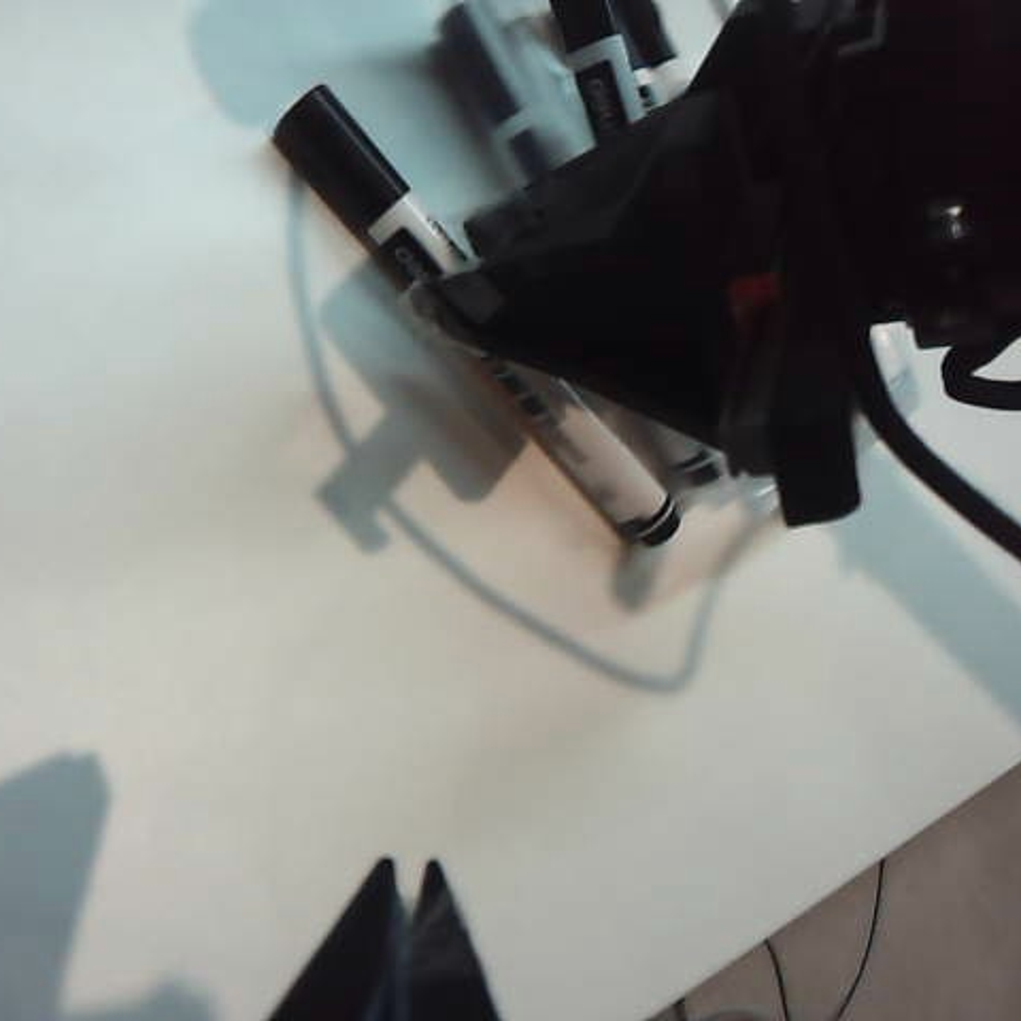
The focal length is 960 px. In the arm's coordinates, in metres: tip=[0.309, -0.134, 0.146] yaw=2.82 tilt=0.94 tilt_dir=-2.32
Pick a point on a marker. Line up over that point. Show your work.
Marker: pixel (317, 137)
Going straight down, the gripper lands at: (152, 860)
Error right in the image ~ 0.012 m
Error up in the image ~ 0.161 m
Image right, in the arm's axes = (cos(yaw), sin(yaw)) = (cos(2.82), sin(2.82)) = (-0.949, 0.316)
Image up, in the arm's axes = (-sin(yaw), cos(yaw)) = (-0.316, -0.949)
Move = error right * image right + error up * image up = 0.012 * (-0.949, 0.316) + 0.161 * (-0.316, -0.949) = (-0.062, -0.149) m
Target = tip + move = (0.309, -0.134) + (-0.062, -0.149) = (0.247, -0.283) m
Length of the move = sqrt((-0.062)**2 + (-0.149)**2) = 0.161 m
Lined up to begin with (within 0.02 m)? 0.161 >= 0.02, so no
